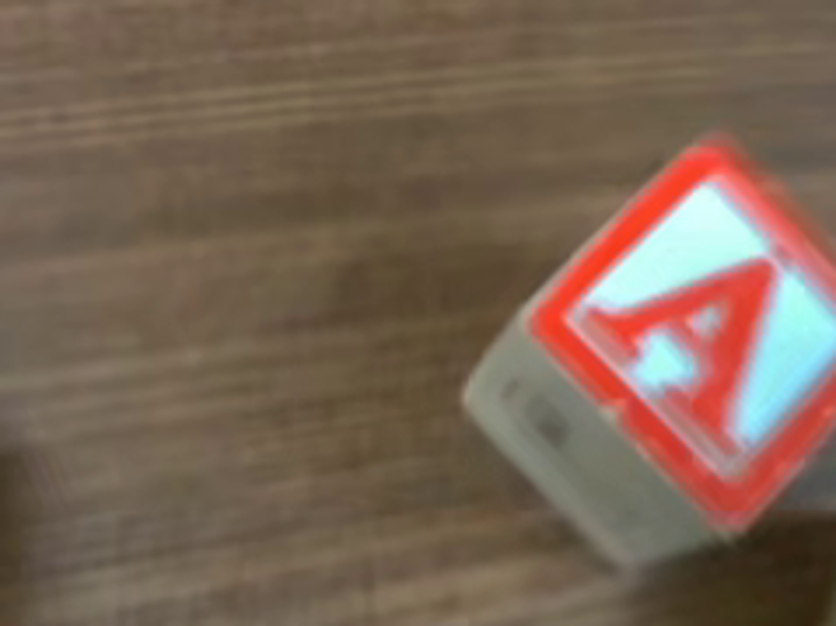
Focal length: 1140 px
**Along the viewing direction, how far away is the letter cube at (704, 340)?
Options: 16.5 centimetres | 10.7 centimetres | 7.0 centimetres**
10.7 centimetres

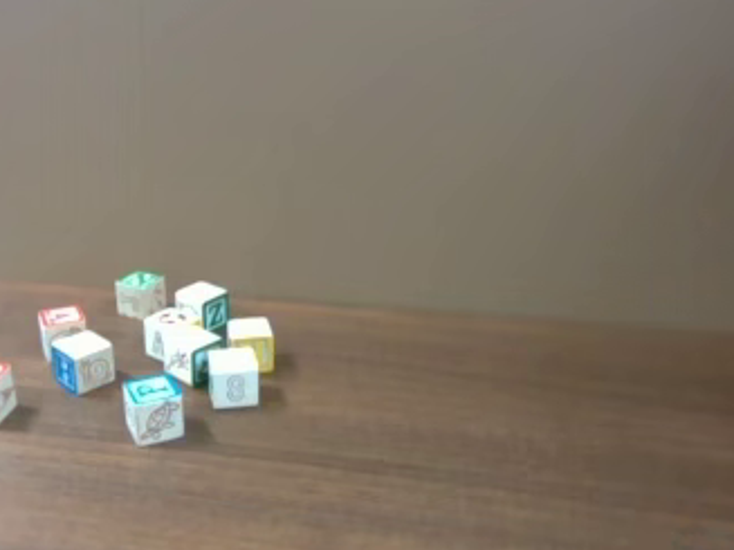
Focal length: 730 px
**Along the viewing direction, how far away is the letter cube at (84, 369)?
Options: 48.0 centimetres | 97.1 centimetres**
48.0 centimetres

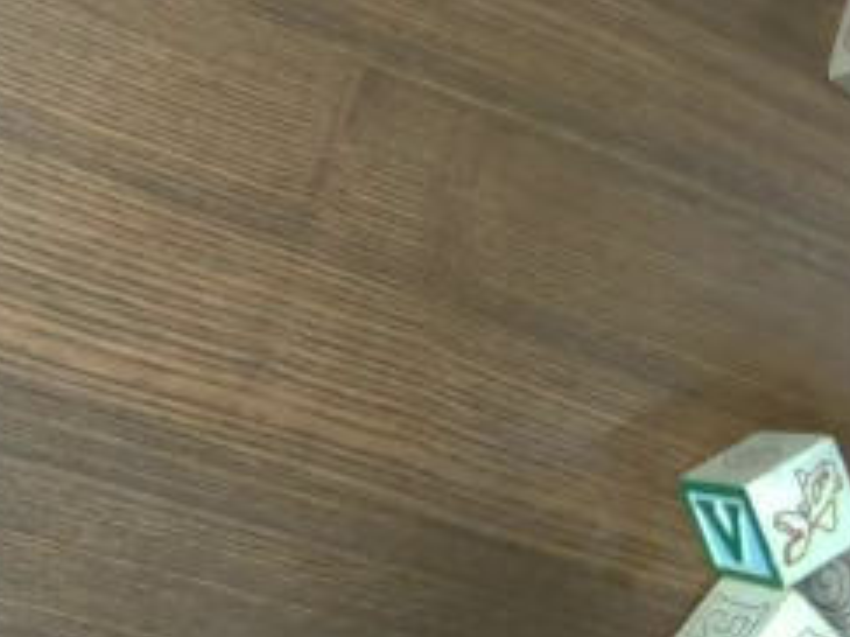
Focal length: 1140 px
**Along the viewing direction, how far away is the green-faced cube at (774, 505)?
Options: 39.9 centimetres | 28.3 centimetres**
28.3 centimetres

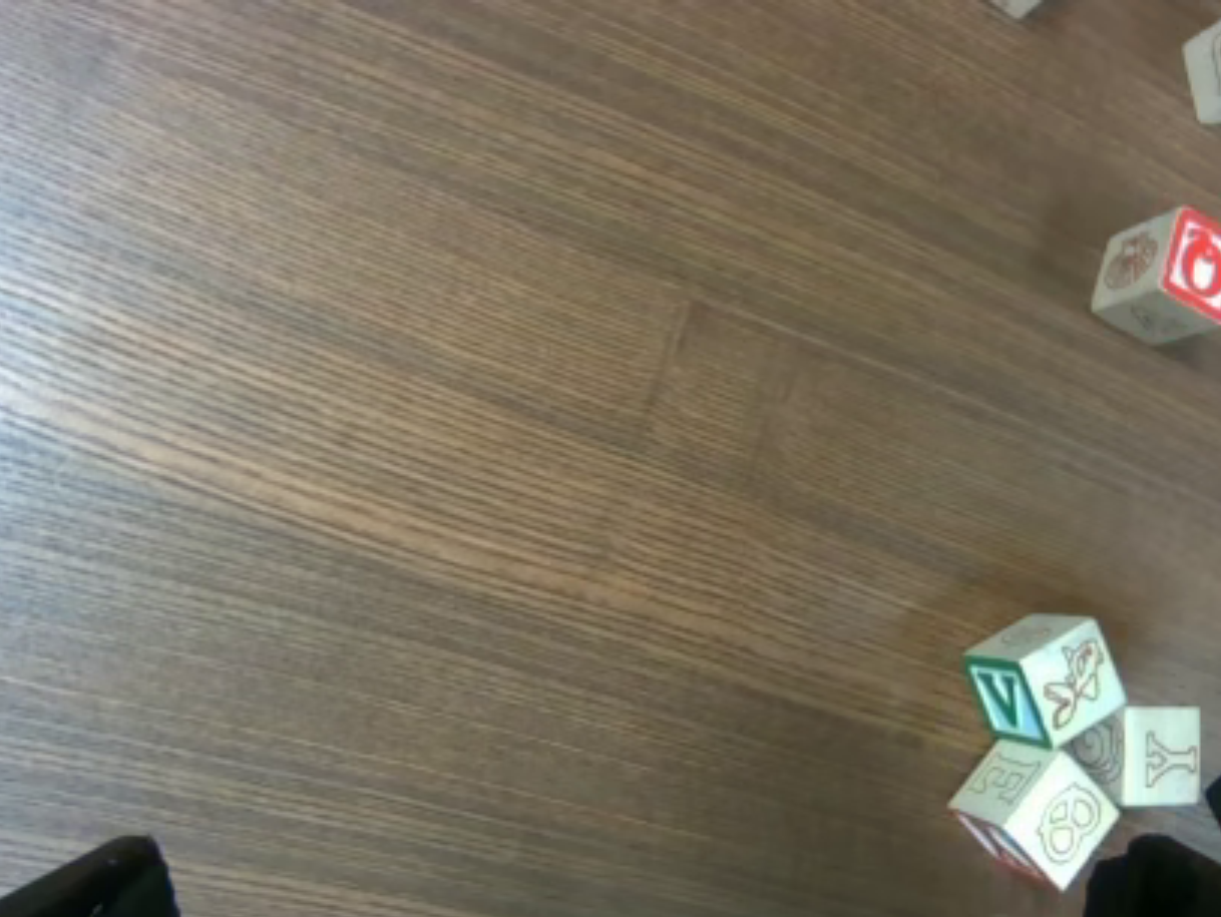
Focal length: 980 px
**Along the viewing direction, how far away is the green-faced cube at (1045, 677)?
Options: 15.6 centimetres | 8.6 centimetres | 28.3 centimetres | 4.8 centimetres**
28.3 centimetres

